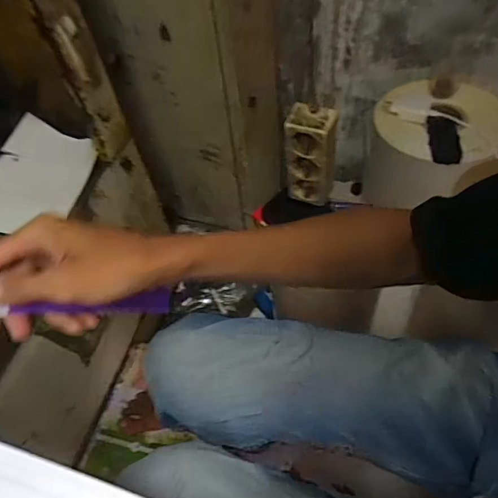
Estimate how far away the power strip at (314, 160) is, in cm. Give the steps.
Endpoints: (310, 105), (302, 202)
True span ≈ 12.7 cm
Apparent span = √((310 − 302)² + (202 − 105)²) = 97 px
Focal length ≈ 440 px
Distance from the camera = focal length × true span ÷ apparent span = 440 × 12.7 ÷ 97 = 57.6 cm
